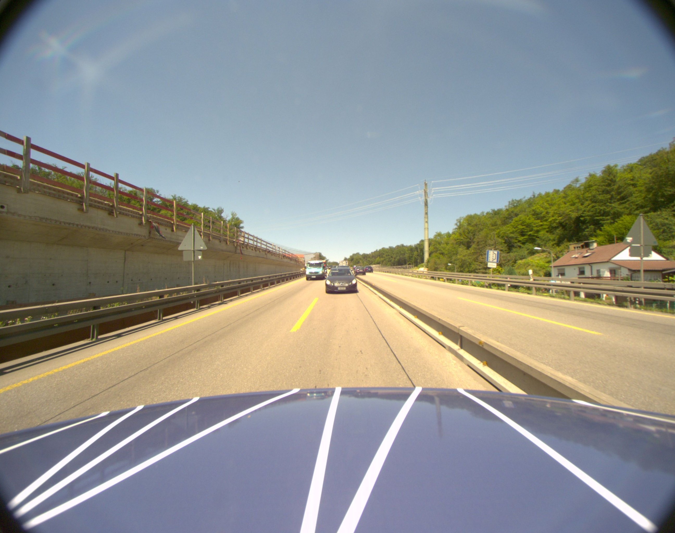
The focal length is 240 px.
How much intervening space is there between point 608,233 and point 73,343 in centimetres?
6720

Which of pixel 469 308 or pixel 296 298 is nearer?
pixel 469 308

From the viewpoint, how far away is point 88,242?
356 inches

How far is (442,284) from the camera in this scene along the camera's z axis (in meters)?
19.0

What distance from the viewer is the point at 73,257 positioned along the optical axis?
9050 millimetres

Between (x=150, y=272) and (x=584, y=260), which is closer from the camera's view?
(x=150, y=272)

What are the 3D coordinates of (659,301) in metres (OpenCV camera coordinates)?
(9.81, 0.98, 7.24)

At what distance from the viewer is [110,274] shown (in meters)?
10.5

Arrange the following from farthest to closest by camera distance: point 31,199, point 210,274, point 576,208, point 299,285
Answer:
point 576,208, point 299,285, point 210,274, point 31,199

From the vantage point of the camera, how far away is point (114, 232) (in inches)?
377

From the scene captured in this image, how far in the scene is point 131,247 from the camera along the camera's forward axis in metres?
10.9

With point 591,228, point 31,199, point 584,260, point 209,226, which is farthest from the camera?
point 591,228

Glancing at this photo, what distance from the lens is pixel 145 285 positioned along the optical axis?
40.7ft

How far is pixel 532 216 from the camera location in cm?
7810

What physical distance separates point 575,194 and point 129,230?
327 feet

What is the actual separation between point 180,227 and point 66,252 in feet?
17.1

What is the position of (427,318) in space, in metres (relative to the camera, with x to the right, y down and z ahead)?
(1.93, 1.09, 5.17)

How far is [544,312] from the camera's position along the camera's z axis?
7915mm

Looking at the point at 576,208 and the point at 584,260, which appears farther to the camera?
the point at 576,208

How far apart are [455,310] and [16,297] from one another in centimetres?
1442

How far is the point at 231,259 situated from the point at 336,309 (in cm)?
1634

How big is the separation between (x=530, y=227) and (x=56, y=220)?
10159 cm

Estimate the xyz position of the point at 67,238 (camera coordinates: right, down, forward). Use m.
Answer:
(-9.47, -1.06, 8.26)
